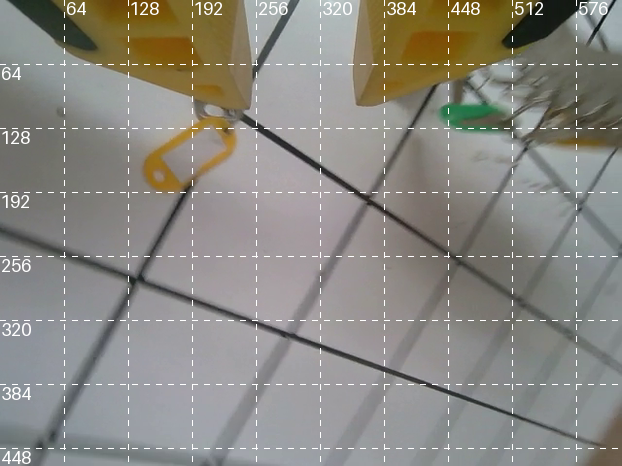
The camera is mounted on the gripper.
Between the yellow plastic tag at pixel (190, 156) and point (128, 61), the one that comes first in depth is point (128, 61).
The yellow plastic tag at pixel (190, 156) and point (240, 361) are 0.13 m apart.
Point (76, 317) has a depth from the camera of 0.19 m.
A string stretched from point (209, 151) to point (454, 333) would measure 0.24 m.
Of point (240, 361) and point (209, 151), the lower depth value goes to point (209, 151).
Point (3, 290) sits 0.17 m from the camera.
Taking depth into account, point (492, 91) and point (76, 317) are 0.29 m apart.
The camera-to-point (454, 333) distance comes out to 0.31 m.
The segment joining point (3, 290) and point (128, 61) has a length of 0.16 m.
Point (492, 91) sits 0.26 m from the camera.
